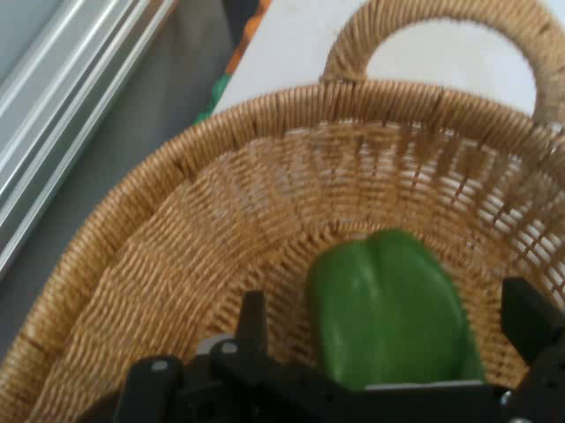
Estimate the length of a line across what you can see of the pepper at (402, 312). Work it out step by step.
True size ≈ 6.2 cm
Opposite edges: (311, 335), (460, 298)
Apparent size = √((460 − 311)² + (335 − 298)²) = 154 px
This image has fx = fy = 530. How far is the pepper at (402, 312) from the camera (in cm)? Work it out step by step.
Distance = focal length × true size ÷ apparent size = 530 × 6.2 ÷ 154 = 21.3 cm
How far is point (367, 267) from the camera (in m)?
0.224
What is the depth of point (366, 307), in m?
0.215
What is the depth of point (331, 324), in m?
0.214
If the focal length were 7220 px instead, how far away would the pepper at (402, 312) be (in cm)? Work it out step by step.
Distance = focal length × true size ÷ apparent size = 7220 × 6.2 ÷ 154 = 290.7 cm
